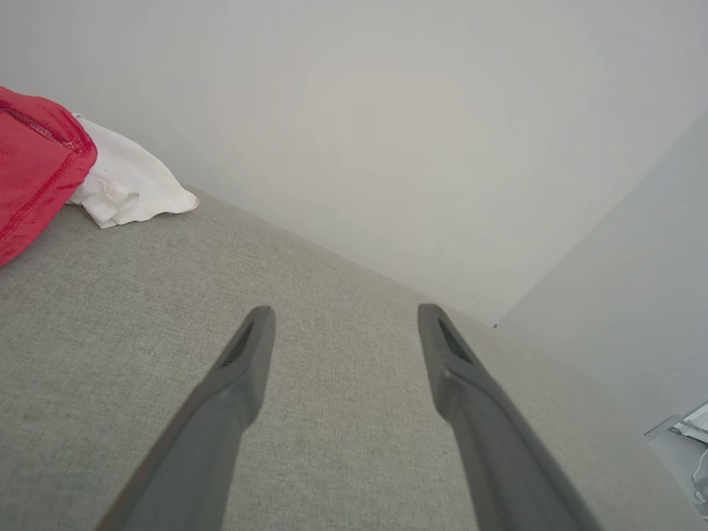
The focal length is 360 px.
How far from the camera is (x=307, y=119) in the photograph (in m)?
0.552

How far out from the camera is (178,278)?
274 mm

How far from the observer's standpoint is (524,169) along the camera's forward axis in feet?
2.075

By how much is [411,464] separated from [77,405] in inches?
8.09

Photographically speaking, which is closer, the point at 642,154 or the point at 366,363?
the point at 366,363

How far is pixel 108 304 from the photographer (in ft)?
0.740

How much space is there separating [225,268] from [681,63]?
0.757 metres

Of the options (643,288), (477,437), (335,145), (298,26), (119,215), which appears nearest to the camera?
(477,437)

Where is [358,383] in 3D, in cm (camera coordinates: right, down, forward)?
(0.3, 9.1, 28.6)

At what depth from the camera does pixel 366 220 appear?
66.0 centimetres

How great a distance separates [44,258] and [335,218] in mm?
464

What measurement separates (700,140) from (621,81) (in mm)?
240

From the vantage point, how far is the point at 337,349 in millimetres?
303

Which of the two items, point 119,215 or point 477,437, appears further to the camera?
point 119,215

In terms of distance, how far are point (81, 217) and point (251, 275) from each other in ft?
0.447

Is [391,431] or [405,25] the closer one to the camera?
[391,431]

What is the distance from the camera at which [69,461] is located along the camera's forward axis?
160 mm

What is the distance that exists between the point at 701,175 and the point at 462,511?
2.739 ft

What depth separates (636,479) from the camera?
426 mm

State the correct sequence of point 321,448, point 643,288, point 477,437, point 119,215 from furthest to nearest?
point 643,288 > point 119,215 > point 321,448 > point 477,437

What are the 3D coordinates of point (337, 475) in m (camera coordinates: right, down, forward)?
(-0.010, 0.126, 0.221)

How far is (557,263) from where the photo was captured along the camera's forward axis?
2.561 feet

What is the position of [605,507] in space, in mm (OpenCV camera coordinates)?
(240, 231, 342)
